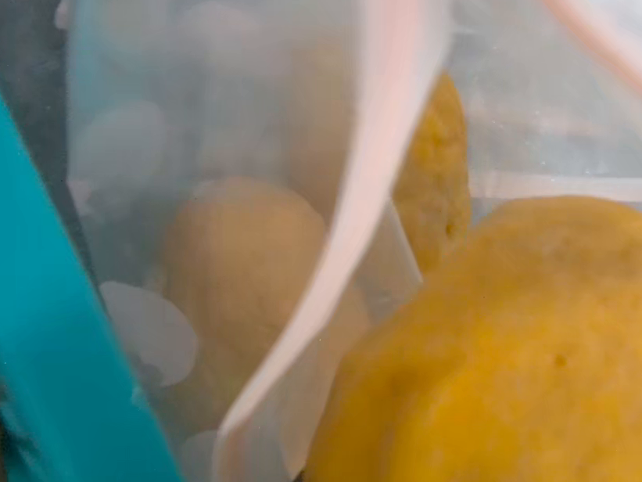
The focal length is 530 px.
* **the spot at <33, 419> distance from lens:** 3.6 in
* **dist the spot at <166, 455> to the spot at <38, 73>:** 5.6 in
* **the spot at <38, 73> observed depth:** 7.7 in
